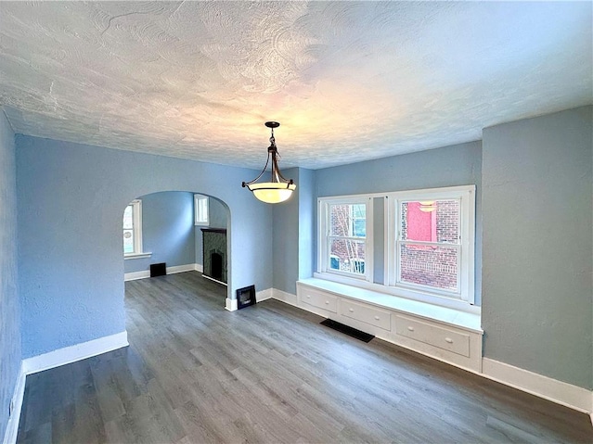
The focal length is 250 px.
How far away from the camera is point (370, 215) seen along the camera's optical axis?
4006mm

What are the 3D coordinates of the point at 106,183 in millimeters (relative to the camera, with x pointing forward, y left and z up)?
(3137, 2363, 472)

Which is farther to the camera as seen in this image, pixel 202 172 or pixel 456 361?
pixel 202 172

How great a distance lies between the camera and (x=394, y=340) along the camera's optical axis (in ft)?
10.7

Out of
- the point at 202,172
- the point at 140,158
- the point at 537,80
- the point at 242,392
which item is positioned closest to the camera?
the point at 537,80

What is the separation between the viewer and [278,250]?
4929 mm

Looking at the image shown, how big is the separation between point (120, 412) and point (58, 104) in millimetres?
2541

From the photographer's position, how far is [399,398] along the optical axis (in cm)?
230

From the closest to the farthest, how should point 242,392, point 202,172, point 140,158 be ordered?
point 242,392 → point 140,158 → point 202,172

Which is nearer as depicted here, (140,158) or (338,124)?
(338,124)

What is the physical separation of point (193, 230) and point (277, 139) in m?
5.88

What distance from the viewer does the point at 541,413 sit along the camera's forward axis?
82.7 inches

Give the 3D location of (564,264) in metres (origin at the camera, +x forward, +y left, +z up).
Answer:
(2.17, -2.30, -0.37)

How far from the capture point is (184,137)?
274cm

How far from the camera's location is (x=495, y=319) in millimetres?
2525

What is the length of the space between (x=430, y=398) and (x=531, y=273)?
147 centimetres

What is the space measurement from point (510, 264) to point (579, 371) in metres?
0.95

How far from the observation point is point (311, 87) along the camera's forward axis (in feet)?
5.44

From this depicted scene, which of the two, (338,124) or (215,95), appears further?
(338,124)

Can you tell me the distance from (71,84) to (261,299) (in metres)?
4.09

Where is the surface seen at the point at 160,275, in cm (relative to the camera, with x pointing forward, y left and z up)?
(684, 369, -146)

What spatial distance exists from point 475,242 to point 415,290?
1.00m

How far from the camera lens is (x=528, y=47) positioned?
1.29m
